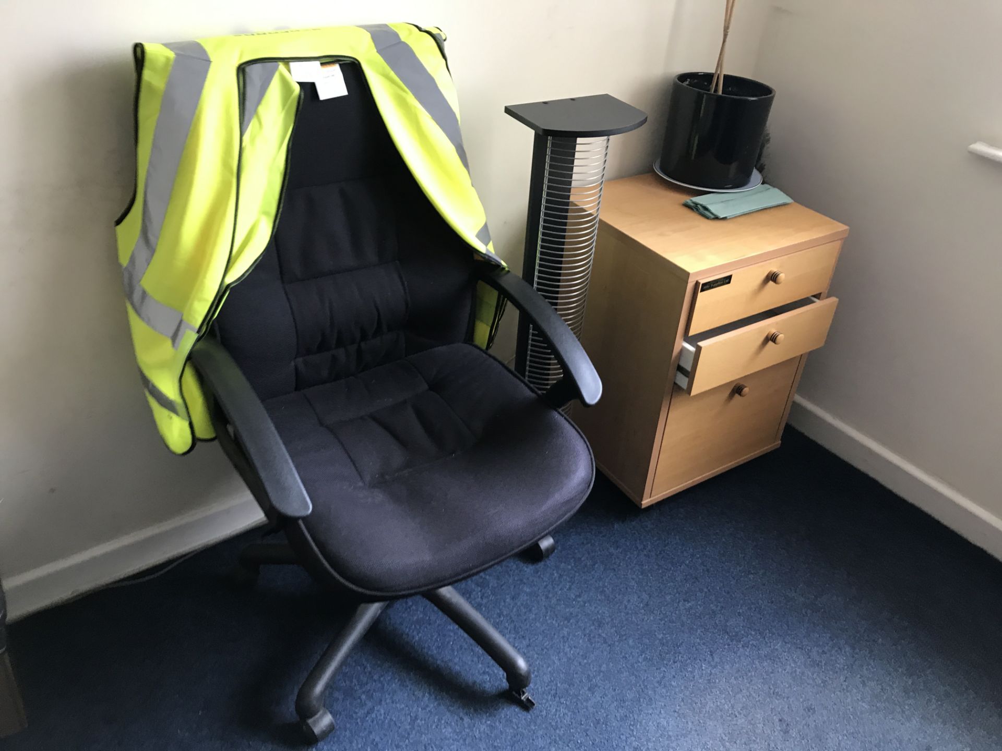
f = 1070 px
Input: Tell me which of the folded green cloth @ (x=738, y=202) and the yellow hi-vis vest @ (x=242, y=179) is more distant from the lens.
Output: folded green cloth
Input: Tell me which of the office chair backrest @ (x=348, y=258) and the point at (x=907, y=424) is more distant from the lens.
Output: point at (x=907, y=424)
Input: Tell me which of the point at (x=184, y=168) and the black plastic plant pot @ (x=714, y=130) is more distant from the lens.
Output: black plastic plant pot @ (x=714, y=130)
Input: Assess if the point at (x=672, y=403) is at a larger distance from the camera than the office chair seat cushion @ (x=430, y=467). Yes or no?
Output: Yes
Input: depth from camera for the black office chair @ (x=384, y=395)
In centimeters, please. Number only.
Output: 183.2
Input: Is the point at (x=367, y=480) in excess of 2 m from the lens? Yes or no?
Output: No
